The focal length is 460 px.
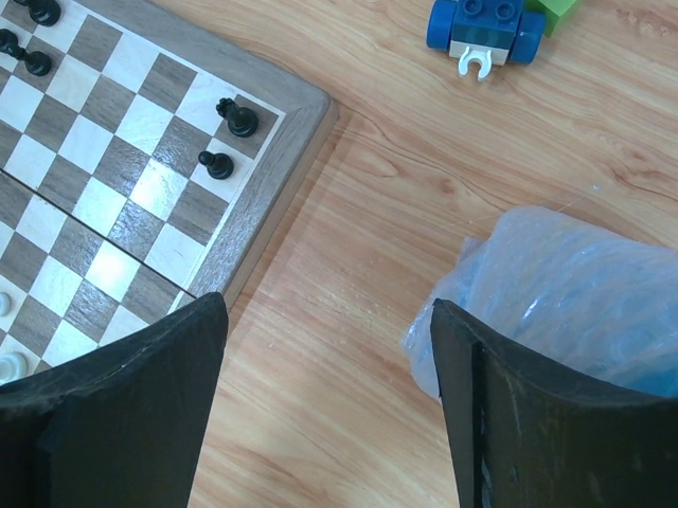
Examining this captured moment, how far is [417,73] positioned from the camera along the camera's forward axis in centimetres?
27.8

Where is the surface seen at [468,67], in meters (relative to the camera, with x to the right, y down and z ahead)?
(0.073, -0.105, 0.254)

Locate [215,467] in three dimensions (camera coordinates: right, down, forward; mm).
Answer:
(-79, 136, 291)

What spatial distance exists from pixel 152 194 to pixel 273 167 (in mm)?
80

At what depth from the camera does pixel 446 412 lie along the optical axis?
12.5 cm

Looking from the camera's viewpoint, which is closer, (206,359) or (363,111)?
(206,359)

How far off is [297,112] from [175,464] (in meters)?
0.207

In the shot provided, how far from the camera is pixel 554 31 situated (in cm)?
26.3

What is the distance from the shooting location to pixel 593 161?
0.256 meters

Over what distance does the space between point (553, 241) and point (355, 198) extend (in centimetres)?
11.6

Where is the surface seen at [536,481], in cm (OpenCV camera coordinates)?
(2.9, 3.4, 6.7)

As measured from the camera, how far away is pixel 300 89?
0.872 feet

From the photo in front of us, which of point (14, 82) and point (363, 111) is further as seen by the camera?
point (14, 82)

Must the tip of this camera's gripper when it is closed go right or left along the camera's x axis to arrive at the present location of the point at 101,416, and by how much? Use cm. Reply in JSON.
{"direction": "left", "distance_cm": 3.5}

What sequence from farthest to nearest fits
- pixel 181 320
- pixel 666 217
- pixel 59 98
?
pixel 59 98, pixel 666 217, pixel 181 320

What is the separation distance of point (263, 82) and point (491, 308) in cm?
18.4

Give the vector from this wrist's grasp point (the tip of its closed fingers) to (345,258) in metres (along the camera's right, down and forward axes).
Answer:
(0.008, -0.014, 0.132)

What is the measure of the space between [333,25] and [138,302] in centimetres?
21.2

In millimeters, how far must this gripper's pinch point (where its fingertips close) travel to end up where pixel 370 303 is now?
130

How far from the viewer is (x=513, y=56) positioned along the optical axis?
9.90 inches

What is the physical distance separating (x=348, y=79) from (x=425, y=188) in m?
0.086

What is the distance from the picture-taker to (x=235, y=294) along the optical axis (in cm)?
28.5

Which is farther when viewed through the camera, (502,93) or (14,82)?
(14,82)

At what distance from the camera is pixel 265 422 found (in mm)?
286

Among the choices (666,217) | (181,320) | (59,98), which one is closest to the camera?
(181,320)

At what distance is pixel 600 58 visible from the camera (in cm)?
25.8

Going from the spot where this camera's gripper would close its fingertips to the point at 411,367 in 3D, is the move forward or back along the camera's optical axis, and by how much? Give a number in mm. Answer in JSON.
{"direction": "forward", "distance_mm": 118}
